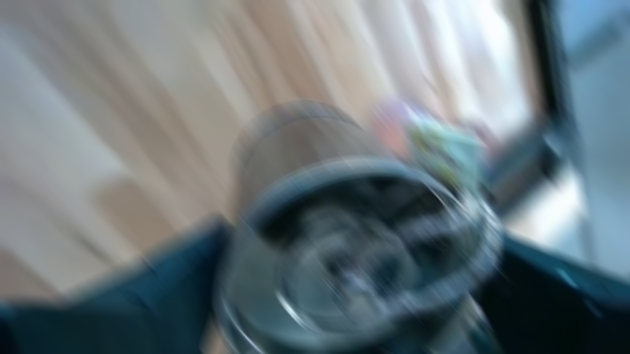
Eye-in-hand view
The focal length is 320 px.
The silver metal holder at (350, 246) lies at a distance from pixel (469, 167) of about 1.5 inches.
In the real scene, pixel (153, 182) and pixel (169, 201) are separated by 0.7 inches, point to point.
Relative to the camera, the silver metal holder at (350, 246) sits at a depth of 3.5 inches.
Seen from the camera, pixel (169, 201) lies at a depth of 9.5 inches.
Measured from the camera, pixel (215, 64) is 9.1 inches away.
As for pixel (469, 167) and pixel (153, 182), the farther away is pixel (153, 182).
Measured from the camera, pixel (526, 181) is 15.8 inches away.
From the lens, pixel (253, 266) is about 3.4 inches away.
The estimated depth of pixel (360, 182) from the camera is 3.3 inches.
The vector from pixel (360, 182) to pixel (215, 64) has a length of 7.5 inches.
